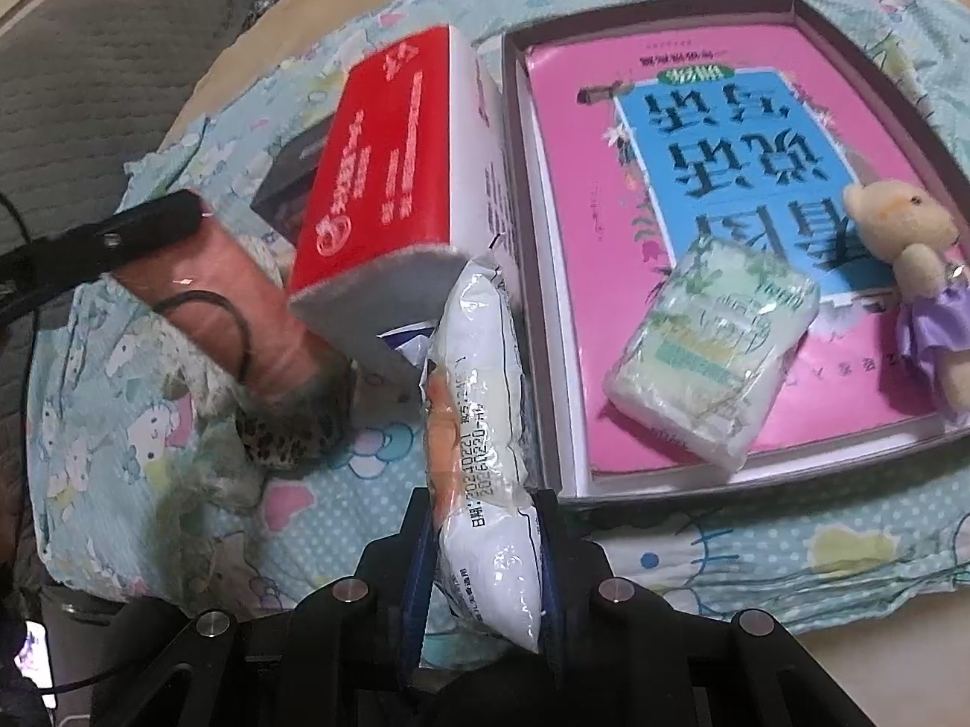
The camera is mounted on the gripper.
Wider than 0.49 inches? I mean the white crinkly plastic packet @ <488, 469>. Yes
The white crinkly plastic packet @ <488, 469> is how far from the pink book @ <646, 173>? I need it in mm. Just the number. 179
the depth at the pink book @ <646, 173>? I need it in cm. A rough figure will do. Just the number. 20
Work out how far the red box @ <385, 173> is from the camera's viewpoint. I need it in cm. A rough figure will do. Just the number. 15
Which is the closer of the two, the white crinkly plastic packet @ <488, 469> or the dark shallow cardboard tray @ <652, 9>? white crinkly plastic packet
